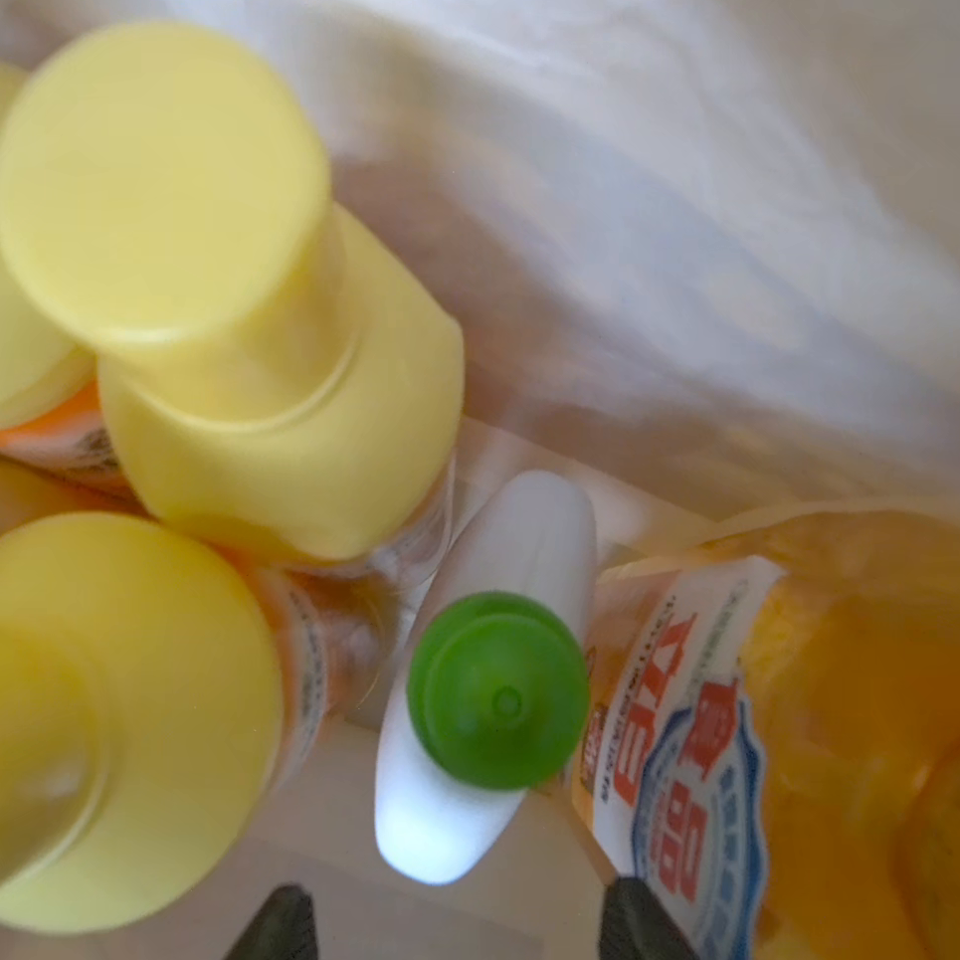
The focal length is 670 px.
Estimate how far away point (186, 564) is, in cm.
9.1
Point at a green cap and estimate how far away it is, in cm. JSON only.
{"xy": [495, 680], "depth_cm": 9.7}
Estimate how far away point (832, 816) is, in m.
0.09
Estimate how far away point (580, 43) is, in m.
0.06
